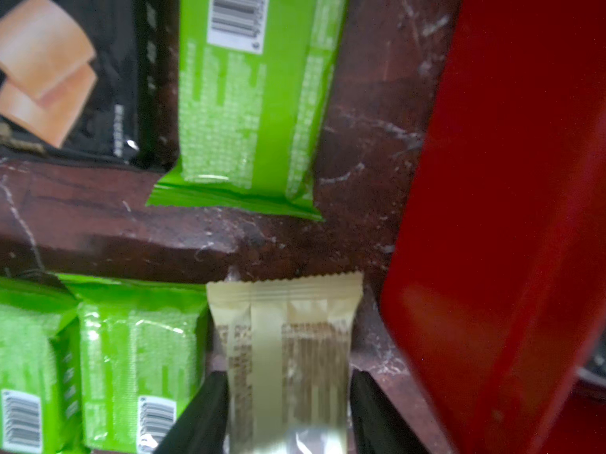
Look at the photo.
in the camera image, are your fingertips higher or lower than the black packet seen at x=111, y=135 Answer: In the camera image, the fingertips appear lower than the black packet seen at x=111, y=135.
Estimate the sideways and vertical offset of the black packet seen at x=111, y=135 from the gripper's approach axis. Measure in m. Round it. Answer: It's 0.05 m to the left and 0.08 m up in the gripper's frame.
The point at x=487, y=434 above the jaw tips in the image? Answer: No.
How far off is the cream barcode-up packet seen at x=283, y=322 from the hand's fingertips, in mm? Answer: Roughly 31 mm.
